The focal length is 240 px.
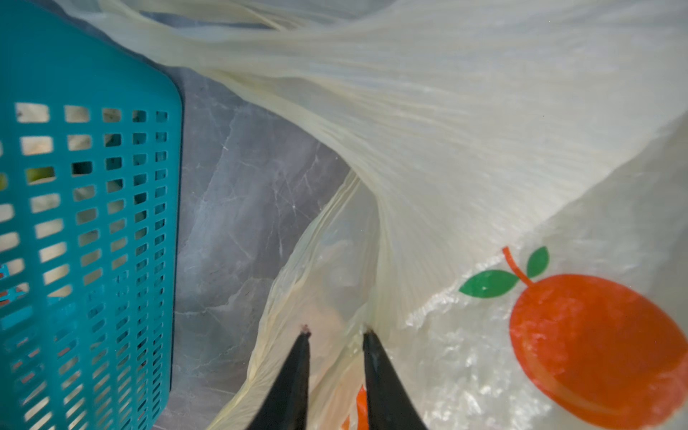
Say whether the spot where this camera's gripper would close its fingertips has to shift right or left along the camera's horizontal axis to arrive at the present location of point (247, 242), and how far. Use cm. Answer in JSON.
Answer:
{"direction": "left", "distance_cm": 6.0}

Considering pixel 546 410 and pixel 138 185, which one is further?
pixel 138 185

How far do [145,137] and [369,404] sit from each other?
0.160m

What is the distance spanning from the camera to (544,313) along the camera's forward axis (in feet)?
0.334

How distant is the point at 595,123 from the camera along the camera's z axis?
7.1cm

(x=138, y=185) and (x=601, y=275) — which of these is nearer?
(x=601, y=275)

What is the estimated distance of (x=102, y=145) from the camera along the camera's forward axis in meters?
0.110

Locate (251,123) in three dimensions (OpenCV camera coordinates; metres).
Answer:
(-0.049, -0.046, 0.137)

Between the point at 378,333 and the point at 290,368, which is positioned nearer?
the point at 290,368

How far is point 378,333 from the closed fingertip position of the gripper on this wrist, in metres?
0.047

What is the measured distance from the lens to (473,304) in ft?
0.374

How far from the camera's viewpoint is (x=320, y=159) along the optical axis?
12.8 centimetres

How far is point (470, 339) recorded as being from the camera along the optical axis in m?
0.118

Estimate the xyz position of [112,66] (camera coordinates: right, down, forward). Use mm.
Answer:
(-99, -59, 106)

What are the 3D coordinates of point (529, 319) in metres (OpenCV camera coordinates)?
(0.084, 0.044, 0.105)

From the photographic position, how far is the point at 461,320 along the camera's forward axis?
0.387ft

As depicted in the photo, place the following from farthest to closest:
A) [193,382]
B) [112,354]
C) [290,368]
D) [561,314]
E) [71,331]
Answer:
[193,382], [112,354], [71,331], [561,314], [290,368]

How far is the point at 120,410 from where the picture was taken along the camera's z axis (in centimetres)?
17.6

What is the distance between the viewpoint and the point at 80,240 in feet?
0.374

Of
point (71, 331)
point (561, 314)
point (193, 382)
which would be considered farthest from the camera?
point (193, 382)

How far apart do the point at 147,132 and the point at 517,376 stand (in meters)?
0.215

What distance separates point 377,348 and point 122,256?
0.491ft

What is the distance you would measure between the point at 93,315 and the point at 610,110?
0.235 m

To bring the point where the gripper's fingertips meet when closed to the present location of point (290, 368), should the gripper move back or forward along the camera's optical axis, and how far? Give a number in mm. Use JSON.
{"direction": "back", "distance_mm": 20}

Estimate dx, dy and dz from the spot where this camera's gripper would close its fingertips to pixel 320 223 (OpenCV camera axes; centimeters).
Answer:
(-1.0, -4.4, 4.1)

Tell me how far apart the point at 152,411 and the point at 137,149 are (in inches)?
8.82

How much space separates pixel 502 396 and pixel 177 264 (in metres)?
0.223
